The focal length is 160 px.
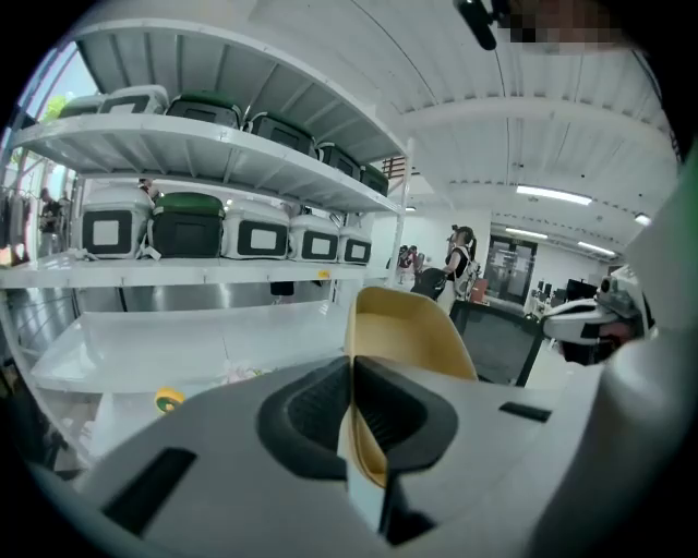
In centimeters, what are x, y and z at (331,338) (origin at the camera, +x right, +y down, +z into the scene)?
(-10.6, 34.7, 89.7)

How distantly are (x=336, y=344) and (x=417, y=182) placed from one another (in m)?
4.044

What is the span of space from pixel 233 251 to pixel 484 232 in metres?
4.849

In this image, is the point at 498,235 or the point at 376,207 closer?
the point at 376,207

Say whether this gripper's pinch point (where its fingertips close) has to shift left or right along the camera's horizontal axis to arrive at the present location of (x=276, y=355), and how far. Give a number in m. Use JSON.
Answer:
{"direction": "left", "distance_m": 0.331}

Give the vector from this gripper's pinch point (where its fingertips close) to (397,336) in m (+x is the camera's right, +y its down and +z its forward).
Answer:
(0.046, 0.013, 0.065)

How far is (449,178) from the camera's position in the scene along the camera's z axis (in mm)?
2622

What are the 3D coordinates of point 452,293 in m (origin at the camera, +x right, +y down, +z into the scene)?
(1.151, 0.184, 1.676)

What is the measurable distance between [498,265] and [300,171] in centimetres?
649.8

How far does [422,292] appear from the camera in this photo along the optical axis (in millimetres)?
1299

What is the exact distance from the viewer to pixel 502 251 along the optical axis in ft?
14.170

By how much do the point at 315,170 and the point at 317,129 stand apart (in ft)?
1.902

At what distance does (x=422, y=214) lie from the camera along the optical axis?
4.267m

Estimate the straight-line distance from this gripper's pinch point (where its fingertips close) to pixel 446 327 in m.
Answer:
0.109

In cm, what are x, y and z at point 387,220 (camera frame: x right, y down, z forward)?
(117.9, -177.0, 489.2)

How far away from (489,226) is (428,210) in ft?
5.464

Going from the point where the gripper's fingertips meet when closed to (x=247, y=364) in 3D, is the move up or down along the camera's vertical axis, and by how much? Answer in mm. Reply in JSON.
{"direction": "down", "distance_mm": 294}

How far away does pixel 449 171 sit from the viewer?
2.406m

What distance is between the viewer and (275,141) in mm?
493

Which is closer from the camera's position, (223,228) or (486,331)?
(223,228)

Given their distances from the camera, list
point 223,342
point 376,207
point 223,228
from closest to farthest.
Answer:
point 223,228
point 223,342
point 376,207

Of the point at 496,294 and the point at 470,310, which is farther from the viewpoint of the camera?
the point at 496,294

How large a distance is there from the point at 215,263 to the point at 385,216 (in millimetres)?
5089

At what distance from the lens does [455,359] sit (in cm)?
14.2

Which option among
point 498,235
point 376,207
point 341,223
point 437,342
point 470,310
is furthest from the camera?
point 498,235

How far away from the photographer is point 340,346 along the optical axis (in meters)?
0.856

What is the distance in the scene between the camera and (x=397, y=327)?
181 millimetres
